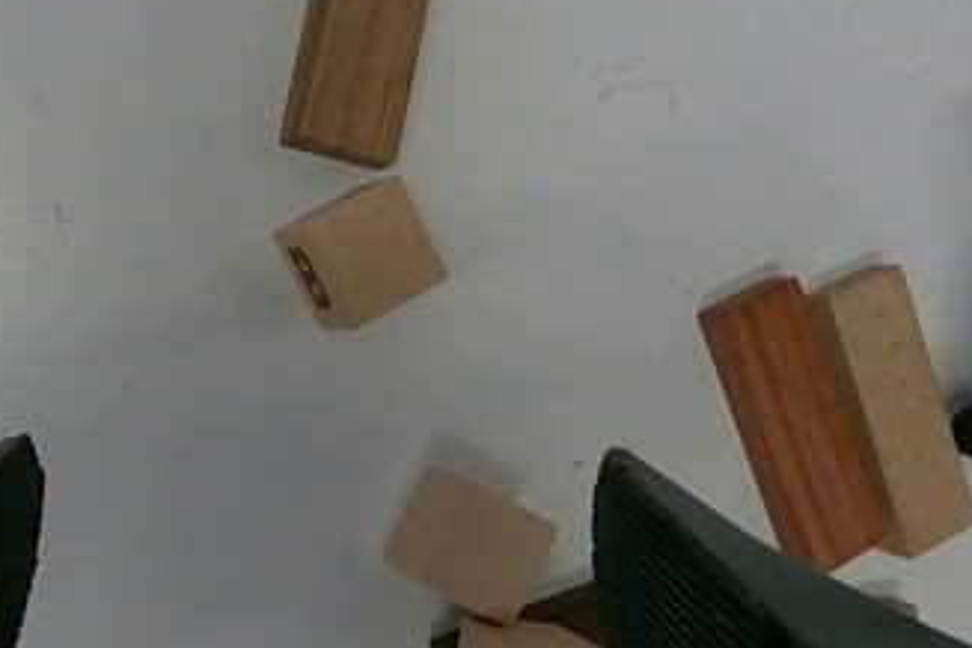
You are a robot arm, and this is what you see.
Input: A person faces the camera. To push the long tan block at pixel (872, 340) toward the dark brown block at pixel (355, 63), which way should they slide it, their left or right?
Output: right
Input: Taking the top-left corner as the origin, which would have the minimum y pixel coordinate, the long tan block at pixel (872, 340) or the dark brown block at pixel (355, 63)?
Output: the dark brown block
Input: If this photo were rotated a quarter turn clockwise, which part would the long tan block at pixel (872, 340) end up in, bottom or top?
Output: bottom
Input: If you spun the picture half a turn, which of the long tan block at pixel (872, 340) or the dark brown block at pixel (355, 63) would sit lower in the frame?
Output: the dark brown block
